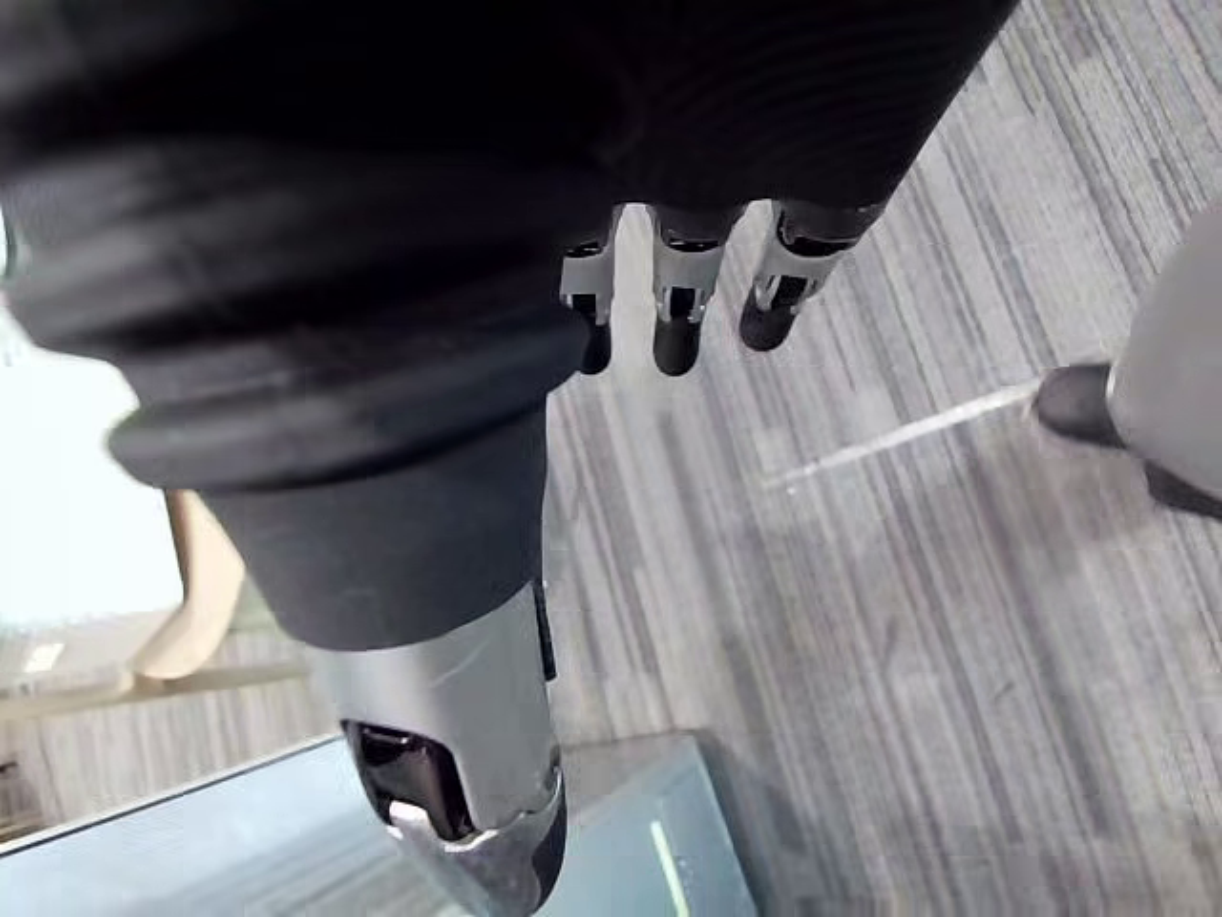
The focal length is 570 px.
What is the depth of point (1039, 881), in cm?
51.0
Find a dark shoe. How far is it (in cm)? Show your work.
Position in the image: (1072, 400)
Opposite edges: (1068, 368), (1081, 439)
Apparent size = sqrt((1081 - 1068)^2 + (439 - 368)^2) = 72 px
Actual size: about 6.2 cm
Depth = focal length * actual size / apparent size = 570 * 6.2 / 72 = 49.1 cm
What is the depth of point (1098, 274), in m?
0.48
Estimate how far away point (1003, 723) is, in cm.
52.9
